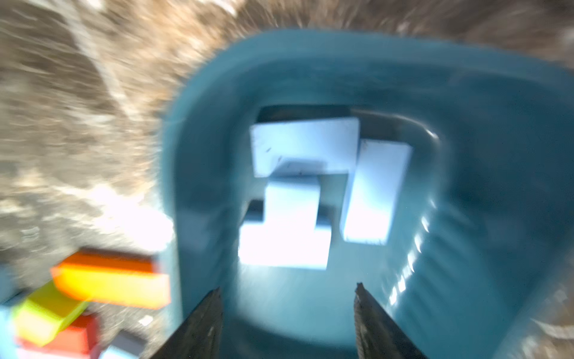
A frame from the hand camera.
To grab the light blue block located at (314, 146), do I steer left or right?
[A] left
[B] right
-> [B]
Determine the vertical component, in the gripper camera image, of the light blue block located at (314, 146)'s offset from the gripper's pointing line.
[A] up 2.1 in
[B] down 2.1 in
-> [A]
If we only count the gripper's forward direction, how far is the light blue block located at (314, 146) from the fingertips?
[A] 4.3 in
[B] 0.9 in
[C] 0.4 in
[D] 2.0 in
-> [D]
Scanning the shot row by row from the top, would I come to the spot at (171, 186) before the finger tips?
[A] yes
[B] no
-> [A]
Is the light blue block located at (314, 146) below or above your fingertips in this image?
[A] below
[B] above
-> [B]
